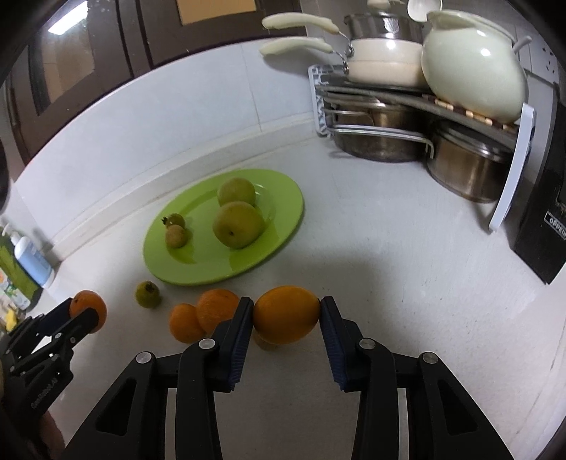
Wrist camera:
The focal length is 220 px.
farther of the surface at <459, 327> and the surface at <163, 321> - the surface at <163, 321>
the surface at <209, 103> depth - 14in
the surface at <341, 213> camera depth - 10in
distance from camera to the surface at <396, 86> - 10in
depth of the surface at <369, 178> - 12in
the surface at <382, 128> depth from viewpoint - 11in
distance from the surface at <396, 86> to the surface at <459, 327> - 13in
